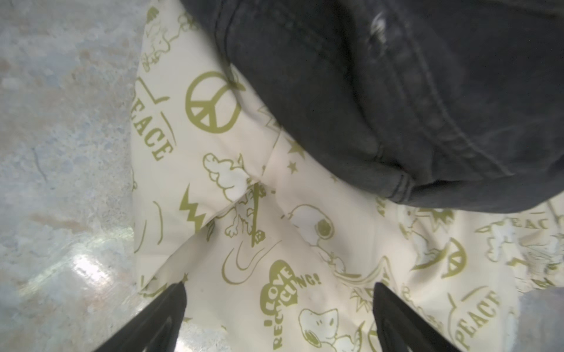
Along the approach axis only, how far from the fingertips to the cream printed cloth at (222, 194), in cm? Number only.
3.0
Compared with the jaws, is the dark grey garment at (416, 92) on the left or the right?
right
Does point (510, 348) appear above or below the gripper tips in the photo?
below
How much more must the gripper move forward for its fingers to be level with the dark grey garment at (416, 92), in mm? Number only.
30
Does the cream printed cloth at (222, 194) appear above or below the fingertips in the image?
above
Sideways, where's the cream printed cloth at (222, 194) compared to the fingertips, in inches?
left: 1.1
